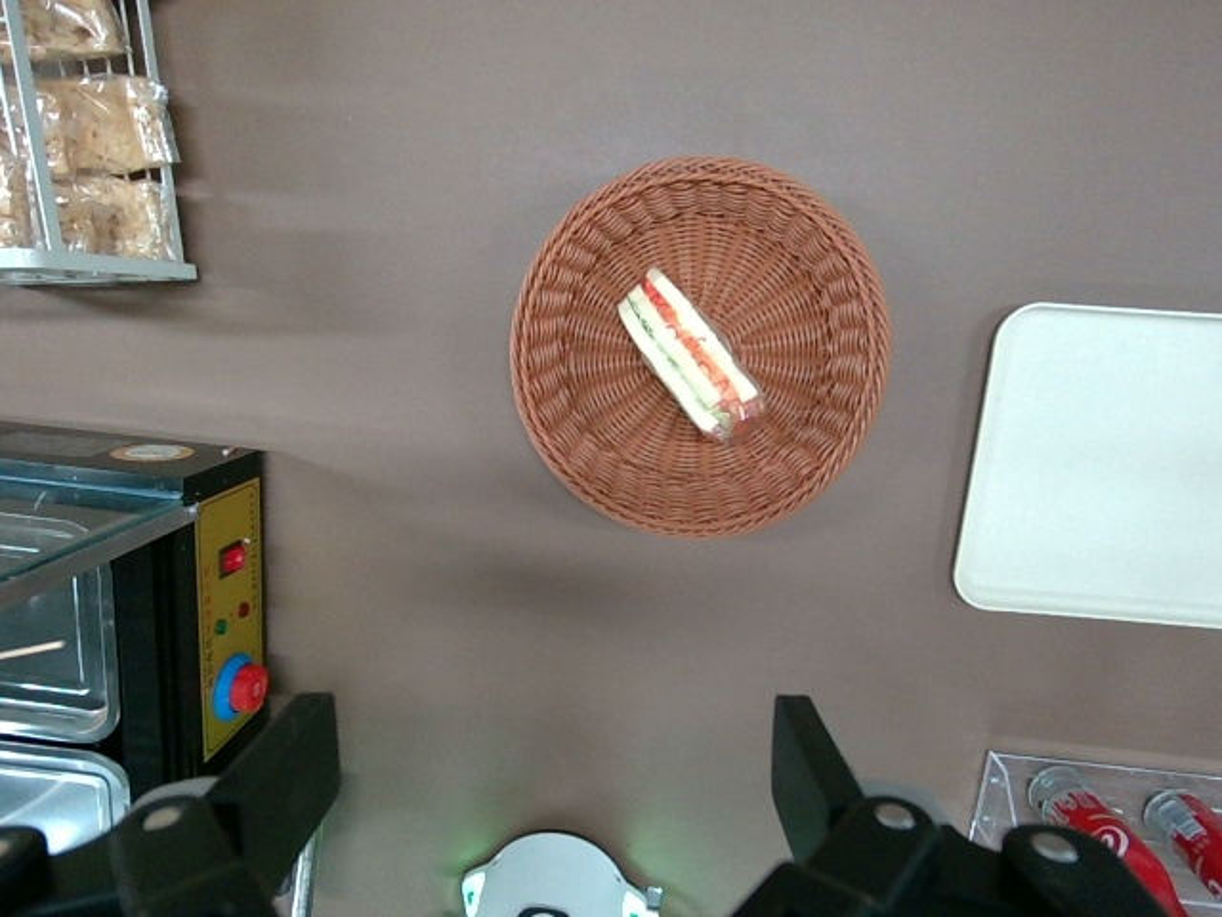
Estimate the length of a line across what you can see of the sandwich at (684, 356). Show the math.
Real size ≈ 5.0 cm
Edges: (659, 376), (715, 333)
Apparent size = √((715 - 659)² + (376 - 333)²) = 71 px
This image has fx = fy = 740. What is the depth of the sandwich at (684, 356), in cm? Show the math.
Depth = focal length × real size / apparent size = 740 × 5.0 / 71 = 52.1 cm
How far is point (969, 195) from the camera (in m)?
0.588
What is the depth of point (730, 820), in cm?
72.6
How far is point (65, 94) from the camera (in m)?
0.583
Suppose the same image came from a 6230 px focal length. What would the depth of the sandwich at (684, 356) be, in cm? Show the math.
Depth = focal length × real size / apparent size = 6230 × 5.0 / 71 = 438.7 cm
